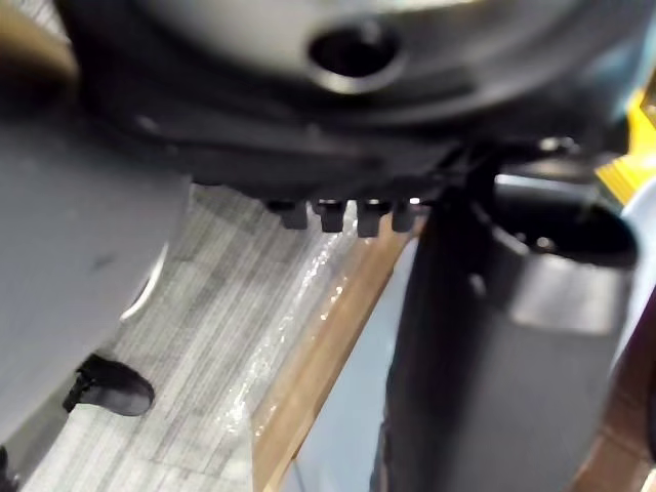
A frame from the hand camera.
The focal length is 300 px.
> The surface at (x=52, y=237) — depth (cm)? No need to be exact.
6 cm.
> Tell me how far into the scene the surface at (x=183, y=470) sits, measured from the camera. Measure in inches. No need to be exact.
26 in.
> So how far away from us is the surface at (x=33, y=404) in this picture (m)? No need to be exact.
0.08 m.
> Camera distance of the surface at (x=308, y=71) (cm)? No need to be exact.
4 cm.
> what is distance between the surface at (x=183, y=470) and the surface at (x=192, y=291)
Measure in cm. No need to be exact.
40 cm.
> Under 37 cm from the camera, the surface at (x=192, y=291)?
No.
